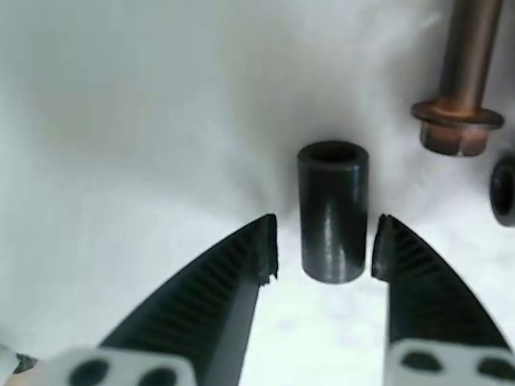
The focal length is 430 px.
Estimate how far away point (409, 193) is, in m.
0.132
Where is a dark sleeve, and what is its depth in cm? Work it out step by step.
Position in the image: (332, 211)
Edges: (332, 141), (332, 283)
Size in pixels = 283 - 141 = 142 px
True size: about 4.2 cm
Distance from the camera = focal length * true size / size in pixels = 430 * 4.2 / 142 = 12.7 cm
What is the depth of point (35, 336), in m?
0.169
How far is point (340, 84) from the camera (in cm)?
11.9
